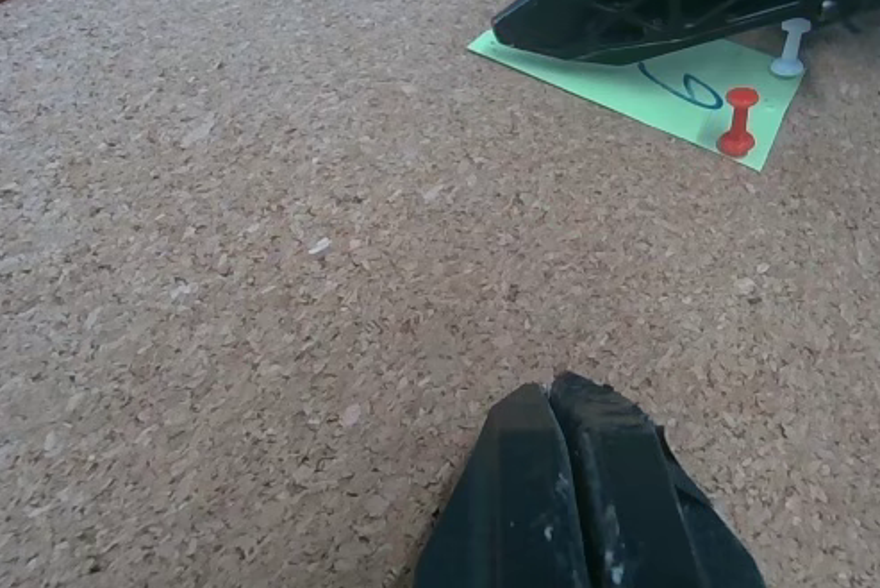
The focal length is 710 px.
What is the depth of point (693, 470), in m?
0.105
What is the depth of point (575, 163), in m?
0.148
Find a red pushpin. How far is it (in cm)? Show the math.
Pixel: (739, 120)
Edge pixels: (735, 156), (740, 88)
Size in pixels = √((740 - 735)² + (156 - 88)²) = 68 px
Physical size ≈ 1.4 cm
Distance from the camera = focal length · physical size / size in pixels = 710 · 1.4 / 68 = 14.6 cm
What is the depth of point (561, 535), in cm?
6.5
